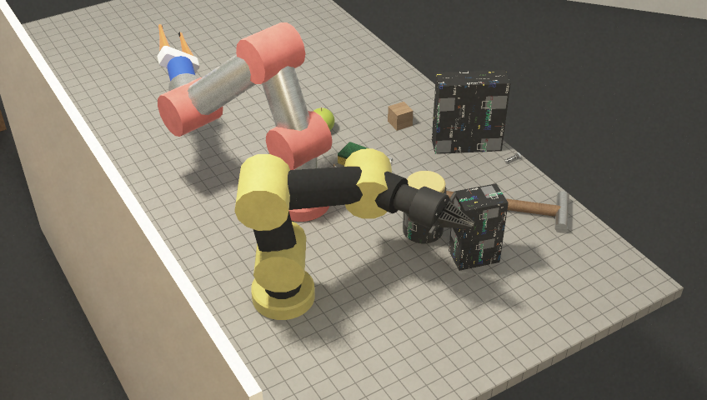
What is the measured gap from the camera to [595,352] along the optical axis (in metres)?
2.68

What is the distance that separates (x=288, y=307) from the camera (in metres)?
1.75

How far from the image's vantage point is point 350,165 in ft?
5.86

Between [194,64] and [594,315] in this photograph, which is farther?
[194,64]

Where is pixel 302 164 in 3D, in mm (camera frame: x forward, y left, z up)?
(1912, 107, 74)

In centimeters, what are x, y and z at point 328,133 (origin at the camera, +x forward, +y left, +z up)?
(190.8, 5.3, 13.9)

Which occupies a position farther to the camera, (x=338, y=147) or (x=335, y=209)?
(x=338, y=147)

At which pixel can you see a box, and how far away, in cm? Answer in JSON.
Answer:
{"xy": [485, 230], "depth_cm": 182.1}

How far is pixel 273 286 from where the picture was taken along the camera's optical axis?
172.4 cm

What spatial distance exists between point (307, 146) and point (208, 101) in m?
0.23

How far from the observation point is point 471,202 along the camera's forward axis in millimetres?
1789

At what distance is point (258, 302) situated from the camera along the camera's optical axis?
176.8 cm

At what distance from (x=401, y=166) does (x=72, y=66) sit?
3.207 ft

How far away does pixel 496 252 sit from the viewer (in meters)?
1.87

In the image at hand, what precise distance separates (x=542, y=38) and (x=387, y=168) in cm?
247.7

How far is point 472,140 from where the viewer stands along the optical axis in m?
2.16

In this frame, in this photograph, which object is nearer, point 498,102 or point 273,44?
point 273,44

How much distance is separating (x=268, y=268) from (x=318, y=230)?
0.29m
